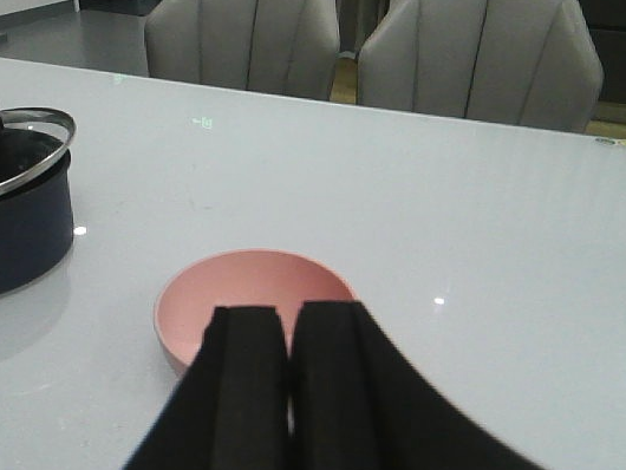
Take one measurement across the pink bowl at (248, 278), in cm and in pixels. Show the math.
Actual span: about 13.7 cm
Edge pixels: (155, 324), (341, 279)
Span in pixels = sqrt((341 - 155)^2 + (324 - 279)^2) = 191 px
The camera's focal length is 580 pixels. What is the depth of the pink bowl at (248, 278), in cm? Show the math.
Depth = focal length * actual span / span in pixels = 580 * 13.7 / 191 = 41.6 cm
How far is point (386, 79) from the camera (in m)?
1.243
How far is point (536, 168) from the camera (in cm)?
74.4
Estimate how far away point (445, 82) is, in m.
1.281
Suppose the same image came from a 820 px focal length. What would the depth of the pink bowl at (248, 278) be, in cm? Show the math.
Depth = focal length * actual span / span in pixels = 820 * 13.7 / 191 = 58.8 cm
